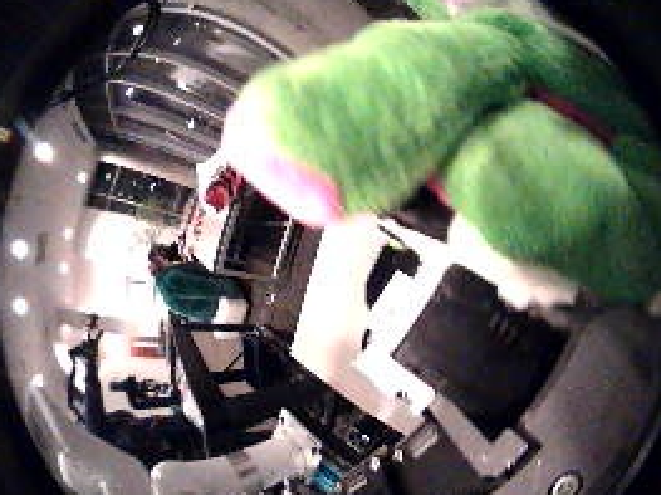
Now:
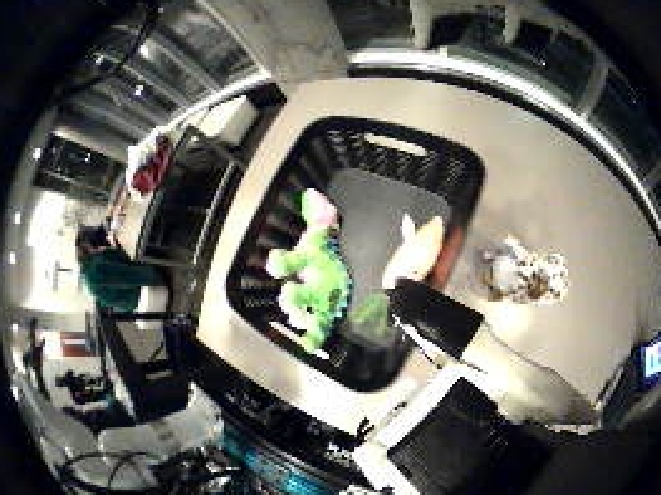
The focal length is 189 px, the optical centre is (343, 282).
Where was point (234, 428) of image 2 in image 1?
[334, 464]
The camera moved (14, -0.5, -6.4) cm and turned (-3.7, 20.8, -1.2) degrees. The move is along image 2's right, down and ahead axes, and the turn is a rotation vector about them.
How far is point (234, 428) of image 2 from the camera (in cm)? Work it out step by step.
In image 1: (334, 464)
Lens distortion: too large to triangulate
Depth by eye ~ 35.0 cm
